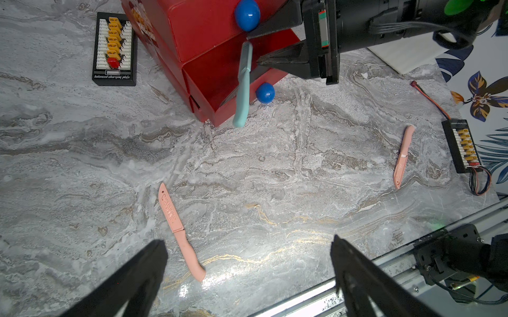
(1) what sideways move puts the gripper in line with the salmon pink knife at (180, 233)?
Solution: Left by 0.123 m.
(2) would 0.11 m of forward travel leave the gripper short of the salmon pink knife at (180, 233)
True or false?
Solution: True.
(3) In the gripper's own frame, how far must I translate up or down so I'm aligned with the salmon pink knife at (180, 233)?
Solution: Down by 0.177 m.
